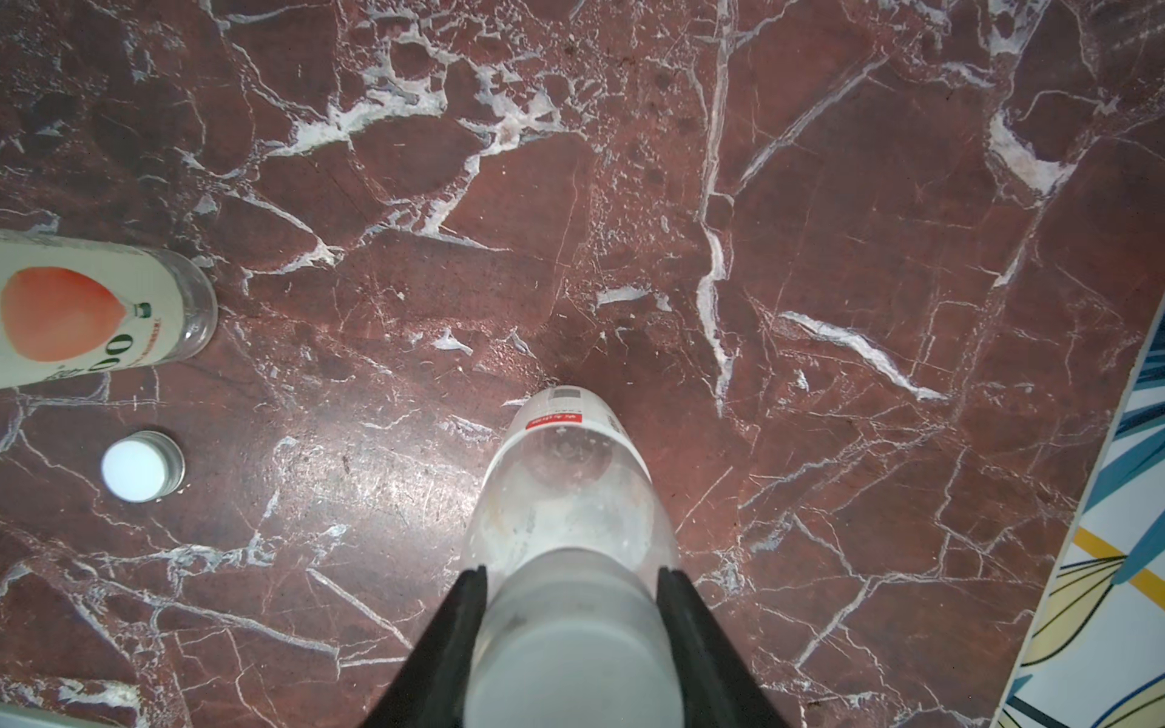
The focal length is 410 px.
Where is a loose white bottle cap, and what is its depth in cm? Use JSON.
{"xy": [135, 466], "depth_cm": 25.4}
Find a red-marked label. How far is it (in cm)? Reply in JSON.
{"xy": [94, 313], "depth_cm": 18.7}
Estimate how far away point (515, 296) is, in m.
0.262
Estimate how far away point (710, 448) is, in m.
0.278
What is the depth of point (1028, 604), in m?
0.301
